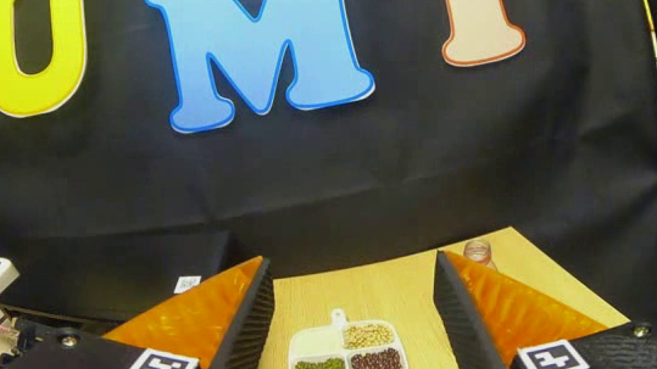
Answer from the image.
### The point at (259, 227) or the point at (151, 91), farther from camera?
the point at (259, 227)

### Of the point at (532, 277) and the point at (333, 285), which is a longer way from the camera?
the point at (333, 285)

### Please tell me the depth of the point at (265, 134) as seen from the camera. I need it in millimetres. Say it as you would aloud.
six hundred seventeen millimetres

### The point at (299, 242) closer than 1000 millimetres to the lens? Answer yes or no.
yes

### What's the range from the camera to the point at (38, 73), in millimetres? Say it as you would aloud.
five hundred twenty-two millimetres

### Find the distance between the point at (299, 242) and the point at (151, 91). I need it in millimetres. Say it as you would aloud.
three hundred ninety-four millimetres

